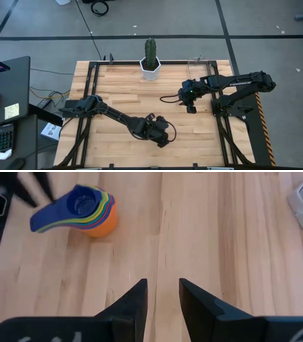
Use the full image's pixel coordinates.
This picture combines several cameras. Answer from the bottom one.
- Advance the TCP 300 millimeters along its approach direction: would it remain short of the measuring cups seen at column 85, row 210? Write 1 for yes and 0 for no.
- 0
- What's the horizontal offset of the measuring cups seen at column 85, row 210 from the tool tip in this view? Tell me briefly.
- Estimate: 116 millimeters to the left.
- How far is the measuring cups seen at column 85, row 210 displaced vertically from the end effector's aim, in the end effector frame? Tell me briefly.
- Jog 41 millimeters up.
